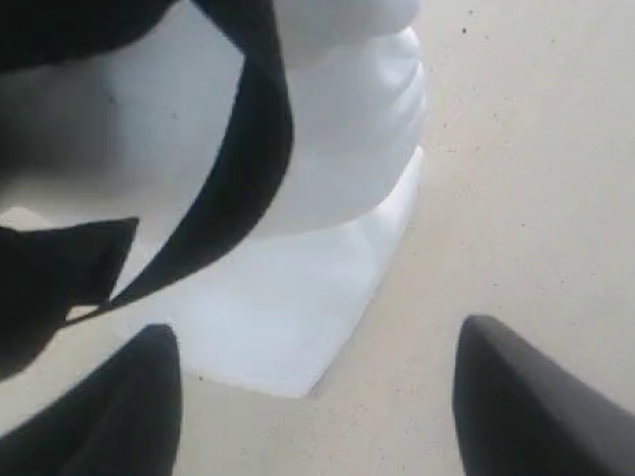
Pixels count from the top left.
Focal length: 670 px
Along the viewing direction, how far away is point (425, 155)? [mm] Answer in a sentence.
The estimated depth of point (425, 155) from the camera is 405 mm.

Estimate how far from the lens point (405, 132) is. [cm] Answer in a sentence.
The camera sees point (405, 132) at a depth of 20 cm.

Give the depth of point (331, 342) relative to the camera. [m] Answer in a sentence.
The estimated depth of point (331, 342) from the camera is 0.37 m.

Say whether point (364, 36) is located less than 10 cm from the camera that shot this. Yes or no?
no

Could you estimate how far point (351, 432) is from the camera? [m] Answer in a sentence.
Measured from the camera, point (351, 432) is 0.35 m away.

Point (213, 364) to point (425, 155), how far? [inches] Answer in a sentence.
The distance from point (213, 364) to point (425, 155) is 7 in.

